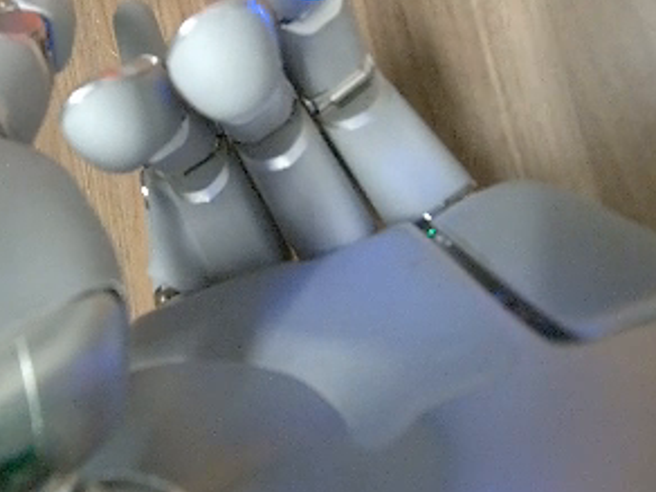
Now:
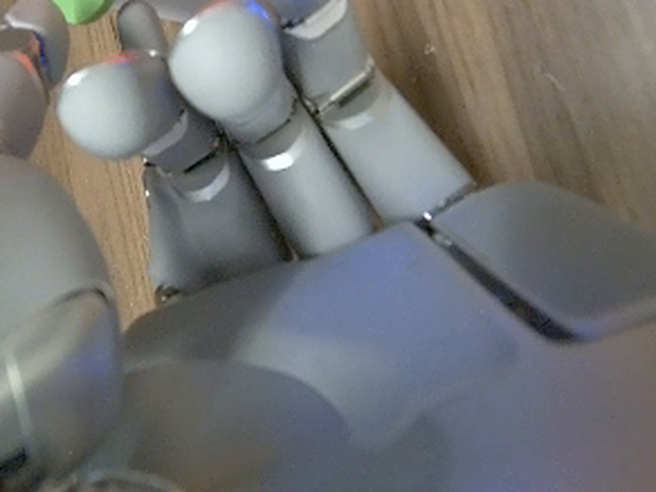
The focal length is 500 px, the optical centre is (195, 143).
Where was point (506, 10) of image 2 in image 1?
out of view
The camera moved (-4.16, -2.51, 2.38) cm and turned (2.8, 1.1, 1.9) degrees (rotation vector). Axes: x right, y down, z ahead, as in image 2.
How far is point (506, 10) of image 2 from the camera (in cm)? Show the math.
In image 1: out of view, so can't triangulate
Estimated depth ≈ 15.0 cm
